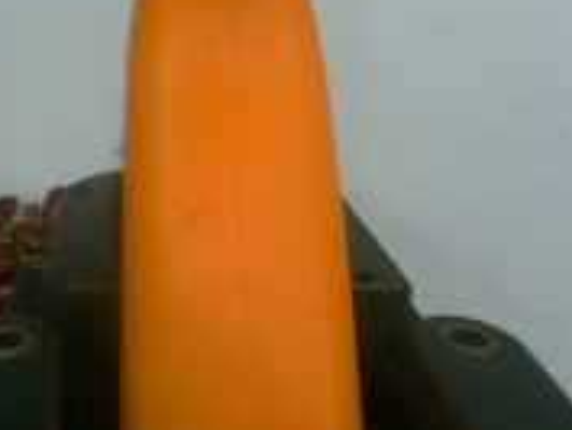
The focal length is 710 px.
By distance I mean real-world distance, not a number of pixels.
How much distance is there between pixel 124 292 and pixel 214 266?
0.01 metres

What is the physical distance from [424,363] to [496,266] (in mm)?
149

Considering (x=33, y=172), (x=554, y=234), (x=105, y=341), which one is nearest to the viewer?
(x=105, y=341)

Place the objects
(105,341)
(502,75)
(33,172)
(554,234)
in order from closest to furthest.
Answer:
(105,341) < (33,172) < (554,234) < (502,75)

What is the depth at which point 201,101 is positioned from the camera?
0.266ft

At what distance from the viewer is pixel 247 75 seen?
83mm

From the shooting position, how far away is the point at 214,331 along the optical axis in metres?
0.07

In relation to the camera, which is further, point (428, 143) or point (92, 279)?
point (428, 143)

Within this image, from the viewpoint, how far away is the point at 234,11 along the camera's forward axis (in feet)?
0.28

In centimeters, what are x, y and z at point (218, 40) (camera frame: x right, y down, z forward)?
(-0.8, -2.1, 8.4)

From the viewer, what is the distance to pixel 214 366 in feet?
0.23

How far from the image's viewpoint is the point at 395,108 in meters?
0.24

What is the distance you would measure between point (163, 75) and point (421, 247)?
0.478 feet

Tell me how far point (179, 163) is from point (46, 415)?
0.102ft

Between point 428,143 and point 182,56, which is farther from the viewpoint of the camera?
point 428,143

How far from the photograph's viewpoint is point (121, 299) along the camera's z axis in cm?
7.7

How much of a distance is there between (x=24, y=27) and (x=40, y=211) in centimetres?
7.7

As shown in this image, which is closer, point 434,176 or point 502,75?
point 434,176

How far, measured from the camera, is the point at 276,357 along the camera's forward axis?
7.1 cm

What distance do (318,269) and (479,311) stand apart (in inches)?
5.61

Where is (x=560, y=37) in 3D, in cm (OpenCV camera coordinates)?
(9.2, -6.2, 26.7)

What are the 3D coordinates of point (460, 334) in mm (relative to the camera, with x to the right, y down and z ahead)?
(18, 13, 80)

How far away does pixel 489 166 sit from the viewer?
0.23 metres
